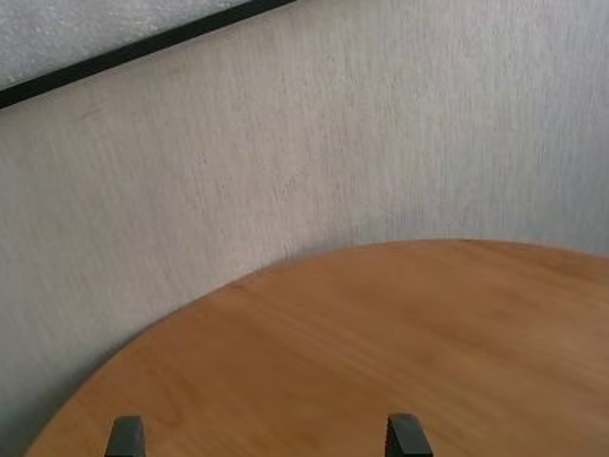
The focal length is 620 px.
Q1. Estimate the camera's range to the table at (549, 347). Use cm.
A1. about 47.1 centimetres

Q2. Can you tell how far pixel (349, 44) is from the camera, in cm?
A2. about 55.7 centimetres

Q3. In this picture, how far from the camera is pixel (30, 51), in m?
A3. about 0.395 metres

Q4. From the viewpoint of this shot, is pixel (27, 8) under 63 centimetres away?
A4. yes

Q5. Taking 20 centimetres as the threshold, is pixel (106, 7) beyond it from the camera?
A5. yes

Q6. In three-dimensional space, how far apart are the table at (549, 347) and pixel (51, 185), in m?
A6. about 0.392 metres

